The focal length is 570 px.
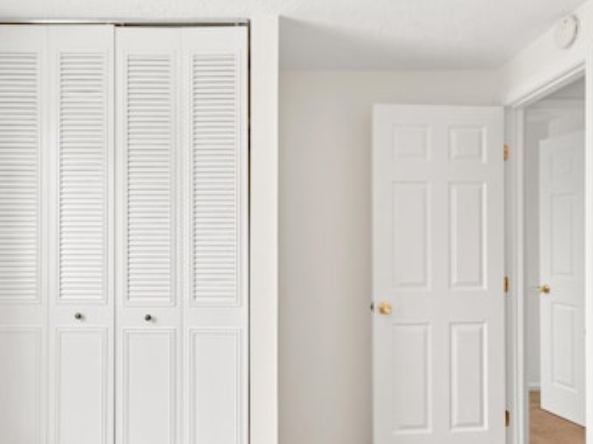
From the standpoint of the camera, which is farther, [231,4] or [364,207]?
[364,207]

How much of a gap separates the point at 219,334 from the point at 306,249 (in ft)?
3.51

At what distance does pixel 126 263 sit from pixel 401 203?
1.62m

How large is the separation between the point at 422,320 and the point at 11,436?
7.35ft

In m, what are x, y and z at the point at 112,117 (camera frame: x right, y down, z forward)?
(-0.87, -0.49, 2.65)

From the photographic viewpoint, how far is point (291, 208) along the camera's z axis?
3570 mm

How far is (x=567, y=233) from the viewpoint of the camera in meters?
4.32

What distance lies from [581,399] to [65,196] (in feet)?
12.2

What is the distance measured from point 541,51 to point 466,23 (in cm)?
48

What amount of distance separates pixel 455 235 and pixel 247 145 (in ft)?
4.75

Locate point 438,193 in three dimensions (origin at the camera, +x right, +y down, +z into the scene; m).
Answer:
(0.83, -0.17, 3.39)

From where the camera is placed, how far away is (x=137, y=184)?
8.69 feet

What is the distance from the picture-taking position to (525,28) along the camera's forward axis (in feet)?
9.43

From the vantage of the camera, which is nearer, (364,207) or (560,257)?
(364,207)

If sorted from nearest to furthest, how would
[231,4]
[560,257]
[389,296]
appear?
[231,4], [389,296], [560,257]

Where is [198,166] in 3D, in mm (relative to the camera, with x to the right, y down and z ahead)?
(-461, -257, 2650)

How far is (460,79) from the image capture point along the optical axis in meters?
3.62

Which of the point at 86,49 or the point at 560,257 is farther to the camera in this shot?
the point at 560,257

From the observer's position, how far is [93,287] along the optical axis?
2630 millimetres

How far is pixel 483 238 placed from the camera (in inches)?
134

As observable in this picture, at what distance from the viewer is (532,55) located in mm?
3088

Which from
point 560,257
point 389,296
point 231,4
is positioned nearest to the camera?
point 231,4

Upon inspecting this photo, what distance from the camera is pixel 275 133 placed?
8.64ft
